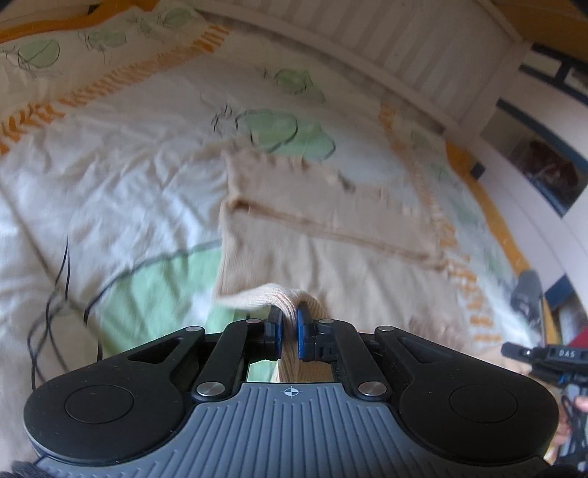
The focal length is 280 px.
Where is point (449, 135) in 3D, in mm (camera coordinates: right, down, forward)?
(889, -615, 1253)

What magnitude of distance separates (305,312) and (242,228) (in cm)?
19.2

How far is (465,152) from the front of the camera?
117.0cm

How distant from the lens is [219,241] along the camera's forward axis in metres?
0.272

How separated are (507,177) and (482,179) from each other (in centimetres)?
15.5

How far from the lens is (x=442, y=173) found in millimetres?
960

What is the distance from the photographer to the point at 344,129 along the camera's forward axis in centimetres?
74.7

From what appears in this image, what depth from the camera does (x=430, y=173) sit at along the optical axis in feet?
2.978

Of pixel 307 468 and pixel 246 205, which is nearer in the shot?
pixel 307 468

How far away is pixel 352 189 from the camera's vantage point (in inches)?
18.95

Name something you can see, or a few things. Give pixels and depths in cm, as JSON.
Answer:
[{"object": "white slatted headboard", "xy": [422, 55], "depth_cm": 100.6}, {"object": "bed cover", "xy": [110, 176], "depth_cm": 26.3}, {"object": "beige knitted garment", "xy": [330, 235], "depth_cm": 35.7}]

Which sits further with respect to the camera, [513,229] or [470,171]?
[470,171]

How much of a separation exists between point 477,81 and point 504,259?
1096mm

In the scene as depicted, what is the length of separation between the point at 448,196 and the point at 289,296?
2.987ft

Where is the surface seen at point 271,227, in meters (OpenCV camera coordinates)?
(-0.023, -0.021, 0.319)

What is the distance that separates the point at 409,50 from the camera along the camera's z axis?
3.276 feet

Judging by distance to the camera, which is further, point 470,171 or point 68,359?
point 470,171

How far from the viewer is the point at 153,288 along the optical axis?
207 millimetres
